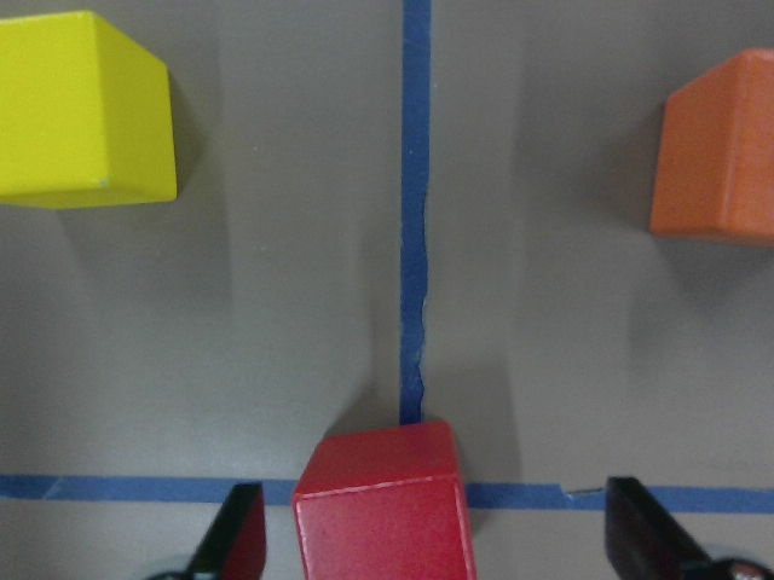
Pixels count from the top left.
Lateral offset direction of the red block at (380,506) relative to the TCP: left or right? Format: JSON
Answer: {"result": "left"}
